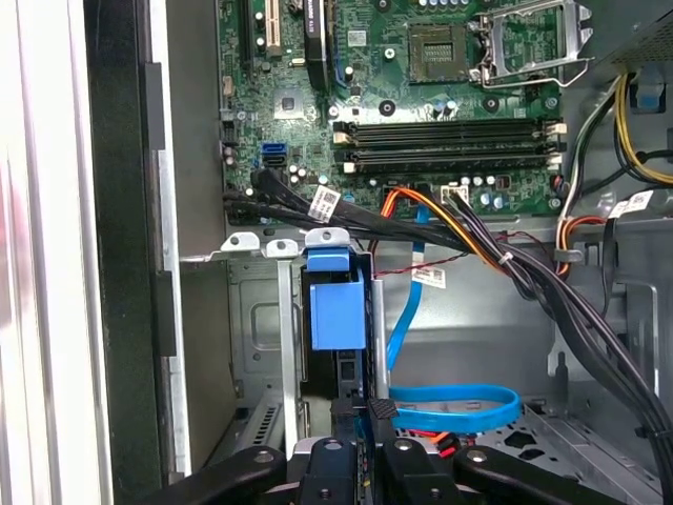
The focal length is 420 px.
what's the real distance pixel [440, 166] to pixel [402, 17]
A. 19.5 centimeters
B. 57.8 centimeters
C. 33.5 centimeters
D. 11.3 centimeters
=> D.
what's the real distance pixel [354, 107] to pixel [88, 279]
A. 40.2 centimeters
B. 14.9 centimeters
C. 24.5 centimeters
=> C.
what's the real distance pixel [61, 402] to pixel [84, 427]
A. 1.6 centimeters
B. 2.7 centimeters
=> B.
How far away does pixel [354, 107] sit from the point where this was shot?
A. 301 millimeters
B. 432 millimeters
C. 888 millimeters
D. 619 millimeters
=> A.
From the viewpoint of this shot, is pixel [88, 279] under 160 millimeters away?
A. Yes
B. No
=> B.
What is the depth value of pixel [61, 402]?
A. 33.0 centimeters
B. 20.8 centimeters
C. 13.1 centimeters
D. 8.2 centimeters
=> A.
